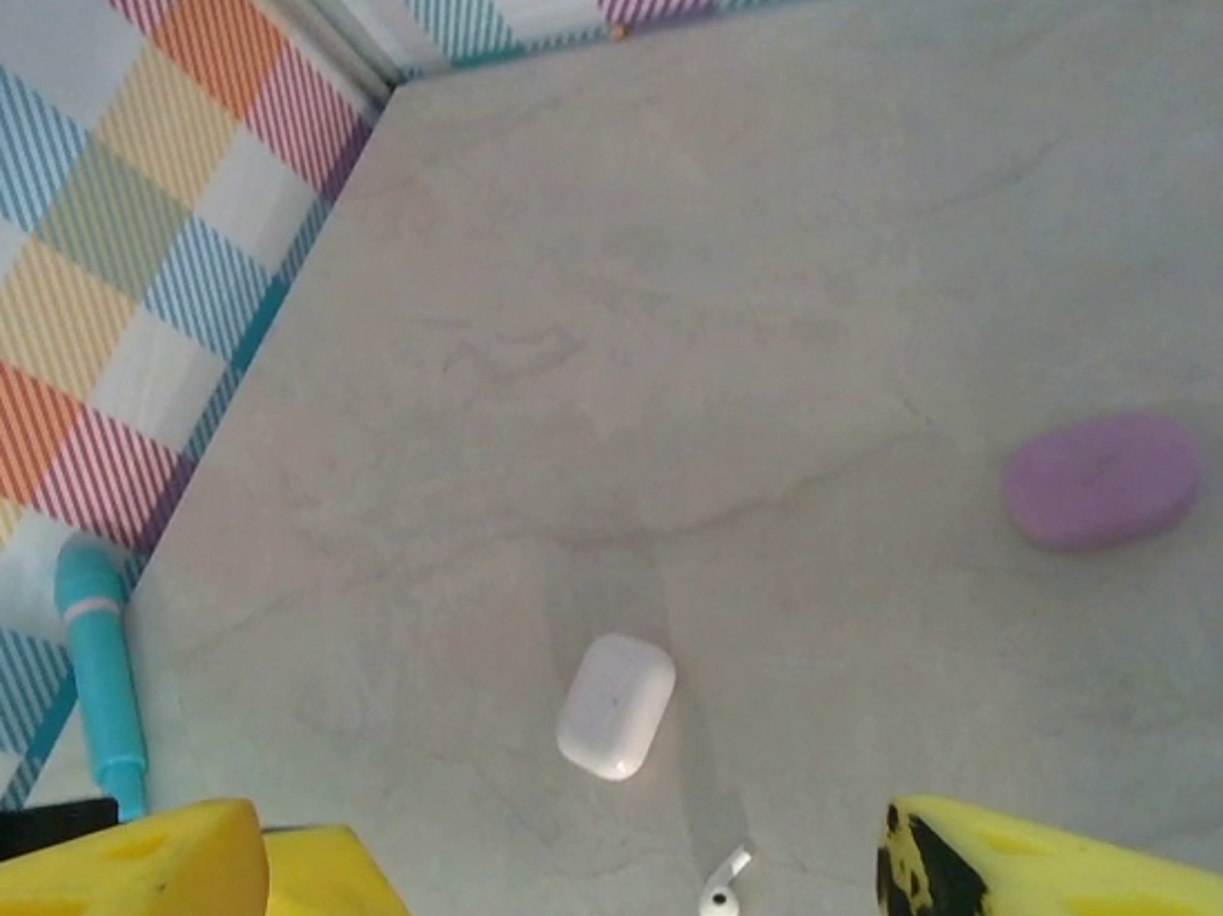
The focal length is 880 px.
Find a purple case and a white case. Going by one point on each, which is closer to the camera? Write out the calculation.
Purple case: at (1101, 480), depth ≈ 29.6 cm
White case: at (618, 705), depth ≈ 36.9 cm
Comparison: 29.6 < 36.9
Answer: purple case
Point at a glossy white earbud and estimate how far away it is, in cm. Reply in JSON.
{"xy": [725, 894], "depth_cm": 32.1}
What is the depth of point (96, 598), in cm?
62.7
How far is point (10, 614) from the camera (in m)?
0.643
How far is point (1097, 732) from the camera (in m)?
0.290
